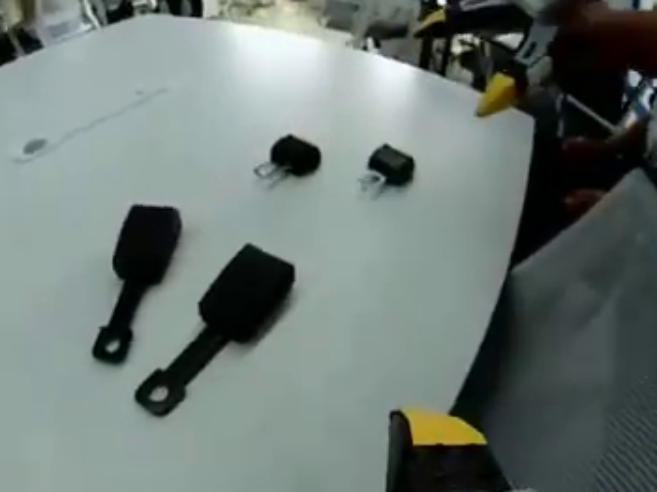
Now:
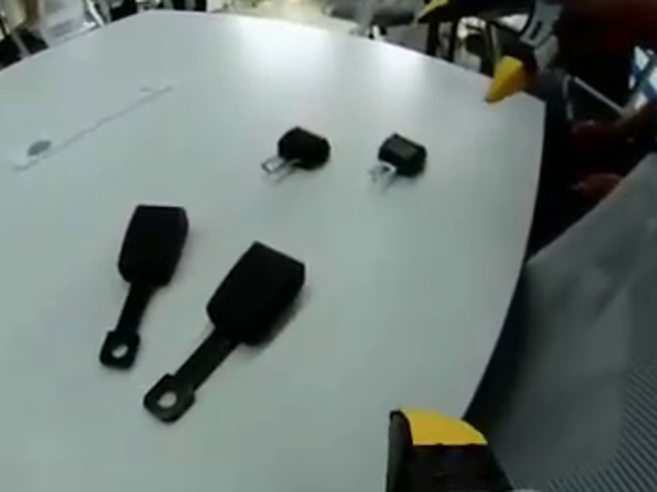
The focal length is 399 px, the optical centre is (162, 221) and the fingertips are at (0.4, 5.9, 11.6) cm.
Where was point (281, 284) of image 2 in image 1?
[271, 284]
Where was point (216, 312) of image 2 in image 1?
[208, 310]
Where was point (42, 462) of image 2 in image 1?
[36, 455]
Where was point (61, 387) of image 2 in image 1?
[53, 383]
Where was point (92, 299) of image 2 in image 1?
[85, 295]
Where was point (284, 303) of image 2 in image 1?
[273, 303]
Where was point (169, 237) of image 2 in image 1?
[163, 237]
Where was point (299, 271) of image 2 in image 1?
[289, 272]
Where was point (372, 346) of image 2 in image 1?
[359, 346]
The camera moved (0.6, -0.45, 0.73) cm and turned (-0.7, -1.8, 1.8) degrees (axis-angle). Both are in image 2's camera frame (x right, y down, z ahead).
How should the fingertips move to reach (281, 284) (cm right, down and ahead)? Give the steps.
In image 1: (271, 284)
Lens distortion: small
With the camera's turn undone = (271, 284) rotated by (0.7, 1.8, -1.8) degrees = (286, 276)
Shift in y = 276 − 284 = -8 px, too small to triangulate
Depth by eye ≈ 27.2 cm
Right of the camera ≈ 8.4 cm
Down from the camera ≈ 4.5 cm
Offset = (right, down, depth) − fingertips = (8.4, 4.5, 27.2) − (0.4, 5.9, 11.6) = (8.0, -1.4, 15.6) cm
Between the fingers? no
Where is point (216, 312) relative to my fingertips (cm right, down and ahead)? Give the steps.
In image 1: (208, 310)
Lens distortion: small
With the camera's turn undone = (208, 310) rotated by (0.7, 1.8, -1.8) degrees = (223, 304)
Shift in y = 304 − 312 = -8 px, too small to triangulate
Depth by eye ≈ 28.2 cm
Right of the camera ≈ 4.0 cm
Down from the camera ≈ 6.6 cm
Offset = (right, down, depth) − fingertips = (4.0, 6.6, 28.2) − (0.4, 5.9, 11.6) = (3.6, 0.7, 16.6) cm
Between the fingers? no
